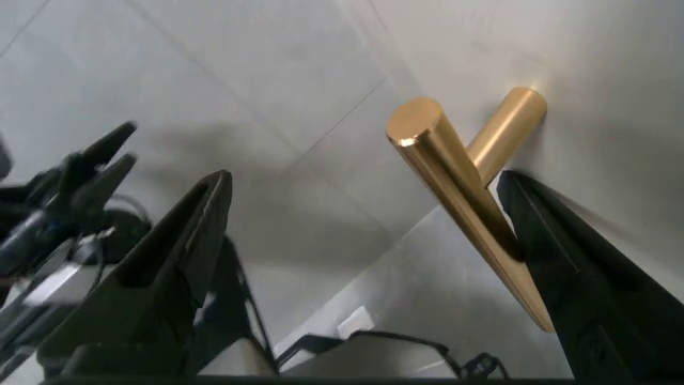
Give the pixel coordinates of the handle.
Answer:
(469, 203)

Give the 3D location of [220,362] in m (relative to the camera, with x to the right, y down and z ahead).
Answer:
(-0.151, 0.213, 0.438)

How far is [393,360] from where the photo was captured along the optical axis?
2.059 feet

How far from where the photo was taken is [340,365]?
0.670m

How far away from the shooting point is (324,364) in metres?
0.683

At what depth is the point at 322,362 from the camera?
0.689 m

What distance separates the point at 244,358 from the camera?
0.440 m

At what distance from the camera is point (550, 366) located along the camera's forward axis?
60.9 centimetres

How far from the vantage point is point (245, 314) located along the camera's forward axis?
50.2 cm

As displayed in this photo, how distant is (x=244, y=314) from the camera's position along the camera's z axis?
501mm
